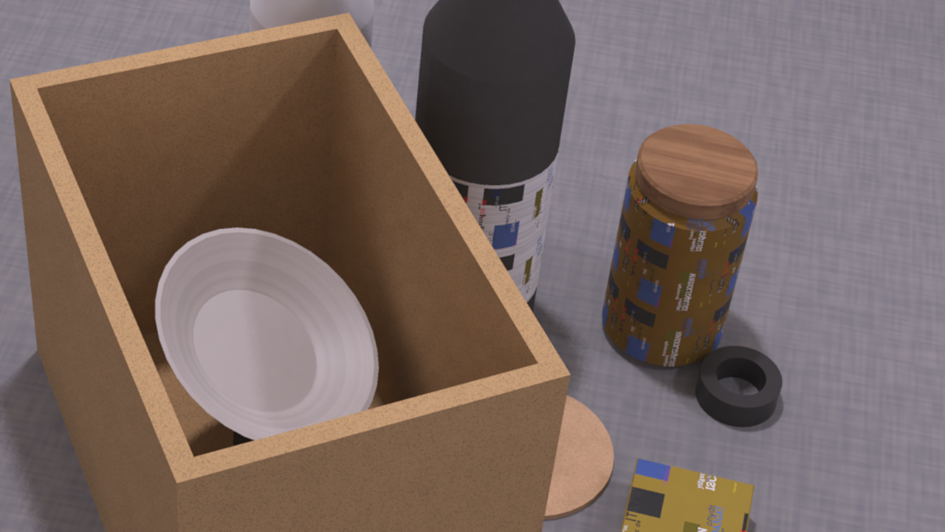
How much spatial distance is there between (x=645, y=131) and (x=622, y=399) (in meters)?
0.265

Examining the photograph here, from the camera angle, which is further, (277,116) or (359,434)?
(277,116)

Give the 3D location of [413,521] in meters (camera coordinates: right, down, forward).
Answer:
(-0.030, 0.129, 0.987)

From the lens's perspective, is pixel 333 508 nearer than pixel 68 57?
Yes

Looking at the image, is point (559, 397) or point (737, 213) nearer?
point (559, 397)

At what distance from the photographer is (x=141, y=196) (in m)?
1.159

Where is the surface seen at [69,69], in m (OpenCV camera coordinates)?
(-0.224, -0.109, 1.085)

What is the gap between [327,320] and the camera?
1.144m

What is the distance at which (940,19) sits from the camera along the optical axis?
1561 millimetres

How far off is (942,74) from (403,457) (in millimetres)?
730

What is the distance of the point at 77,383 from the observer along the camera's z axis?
1.100m

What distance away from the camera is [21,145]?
1.092 metres

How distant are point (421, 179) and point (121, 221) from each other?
0.214m

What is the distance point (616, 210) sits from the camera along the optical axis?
4.489ft

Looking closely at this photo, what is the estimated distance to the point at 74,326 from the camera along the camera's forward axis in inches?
41.90

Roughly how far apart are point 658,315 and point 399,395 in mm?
174

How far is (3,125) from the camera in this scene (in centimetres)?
137.4
